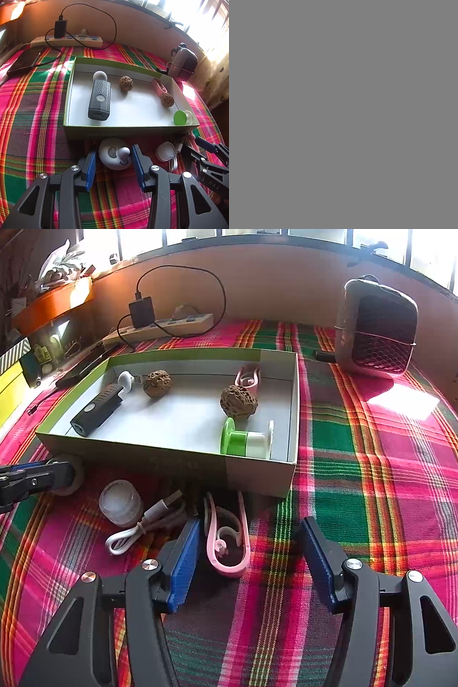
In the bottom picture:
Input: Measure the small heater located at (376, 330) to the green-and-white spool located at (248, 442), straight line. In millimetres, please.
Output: approx 218 millimetres
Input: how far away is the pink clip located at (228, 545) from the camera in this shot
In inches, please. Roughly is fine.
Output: 5 inches, roughly.
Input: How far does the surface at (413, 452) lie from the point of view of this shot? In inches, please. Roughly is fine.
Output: Approximately 6 inches.
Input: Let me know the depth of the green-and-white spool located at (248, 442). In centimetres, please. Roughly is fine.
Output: Around 13 centimetres.
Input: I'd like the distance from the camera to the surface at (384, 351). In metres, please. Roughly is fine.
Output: That's 0.20 metres.
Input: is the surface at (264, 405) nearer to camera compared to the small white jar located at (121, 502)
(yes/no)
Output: No.
